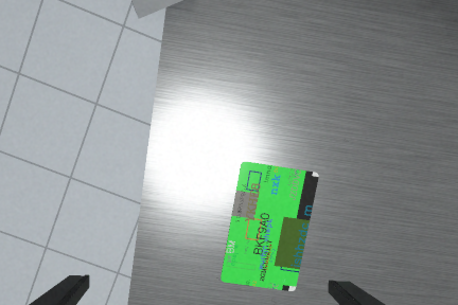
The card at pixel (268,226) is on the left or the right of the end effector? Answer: For the card at pixel (268,226), it's right.
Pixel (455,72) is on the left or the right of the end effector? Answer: For pixel (455,72), it's right.
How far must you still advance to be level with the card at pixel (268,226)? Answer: 7.2 centimeters or so.
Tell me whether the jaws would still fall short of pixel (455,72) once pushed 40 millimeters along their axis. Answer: yes
